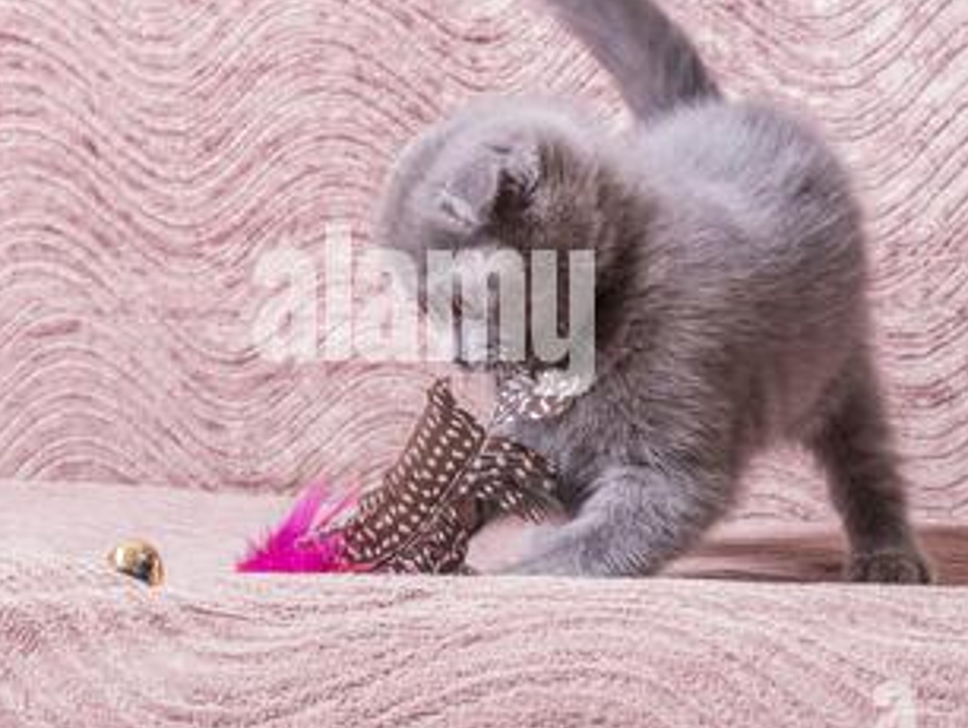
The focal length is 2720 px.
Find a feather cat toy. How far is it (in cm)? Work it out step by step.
Position in the image: (425, 495)
Edge pixels: (242, 571), (570, 400)
Size in pixels = √((570 - 242)² + (571 - 400)²) = 370 px
Real size ≈ 11.3 cm
Depth = focal length · real size / size in pixels = 2720 · 11.3 / 370 = 83.1 cm
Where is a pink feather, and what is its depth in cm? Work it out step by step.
Position in the image: (302, 539)
Edge pixels: (238, 571), (352, 501)
Size in pixels = √((352 - 238)² + (571 - 501)²) = 134 px
Real size ≈ 4.2 cm
Depth = focal length · real size / size in pixels = 2720 · 4.2 / 134 = 85.3 cm
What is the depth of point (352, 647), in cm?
65.6
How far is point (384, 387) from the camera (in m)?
1.099
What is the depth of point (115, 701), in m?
0.648
